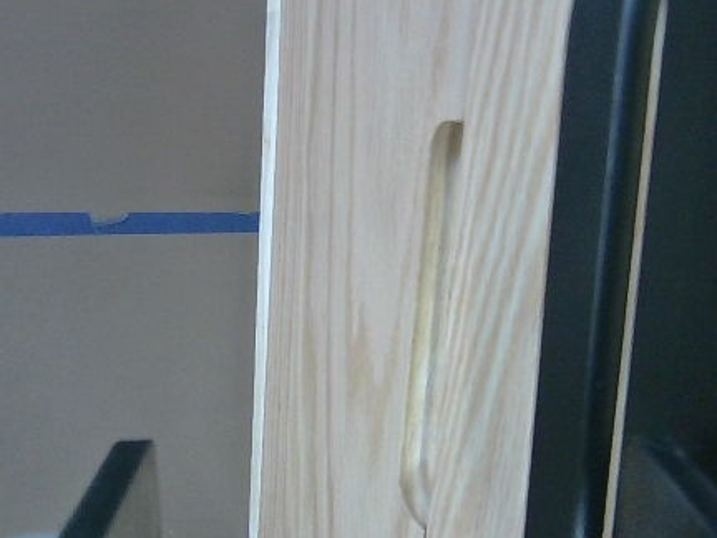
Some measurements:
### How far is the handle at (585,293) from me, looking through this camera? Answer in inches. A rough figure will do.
about 5 in

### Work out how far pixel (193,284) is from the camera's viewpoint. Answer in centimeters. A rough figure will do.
about 35 cm

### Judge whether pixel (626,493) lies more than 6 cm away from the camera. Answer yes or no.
yes

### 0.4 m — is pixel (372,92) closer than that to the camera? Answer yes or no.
yes

